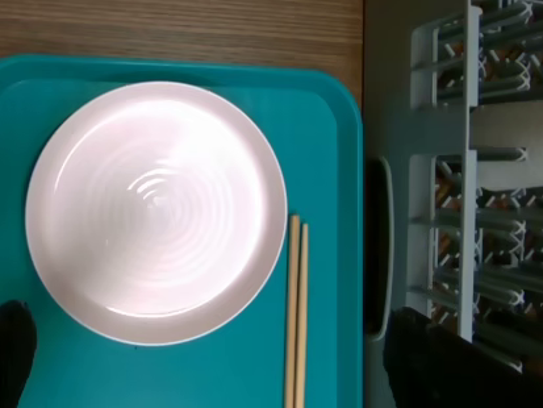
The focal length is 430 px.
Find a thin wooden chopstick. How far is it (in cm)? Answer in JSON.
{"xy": [293, 219], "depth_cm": 34.6}
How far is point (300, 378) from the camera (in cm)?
35.0
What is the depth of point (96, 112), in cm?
28.8
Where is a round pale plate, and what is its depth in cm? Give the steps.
Position in the image: (155, 198)
Edge pixels: (156, 82), (156, 344)
Size in pixels = 344 - 82 = 262 px
Real size ≈ 18.5 cm
Depth = focal length · real size / size in pixels = 430 · 18.5 / 262 = 30.4 cm
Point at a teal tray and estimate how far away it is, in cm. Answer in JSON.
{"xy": [217, 370], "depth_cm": 33.4}
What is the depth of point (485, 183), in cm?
35.8
